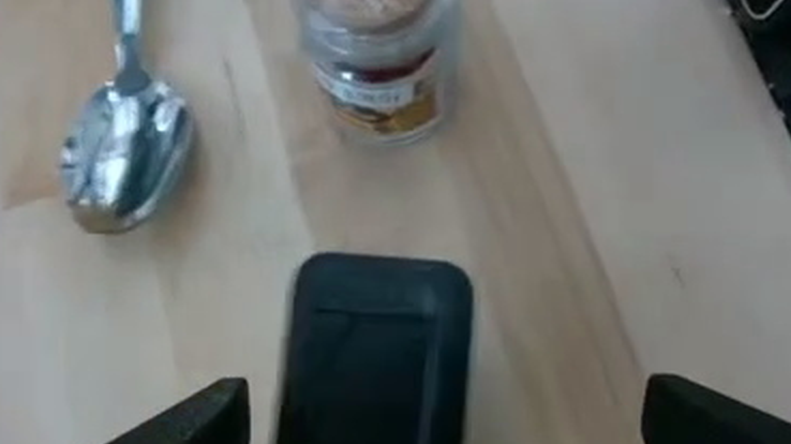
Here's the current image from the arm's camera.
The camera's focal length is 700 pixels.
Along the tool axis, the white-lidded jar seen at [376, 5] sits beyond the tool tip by 0.07 meters.
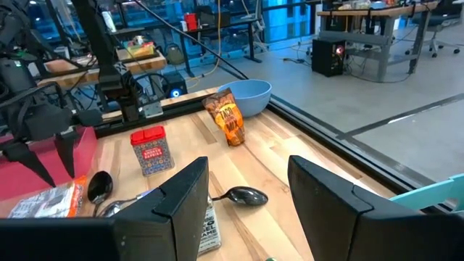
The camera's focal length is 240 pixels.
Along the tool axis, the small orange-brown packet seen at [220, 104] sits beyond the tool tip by 0.40 meters.
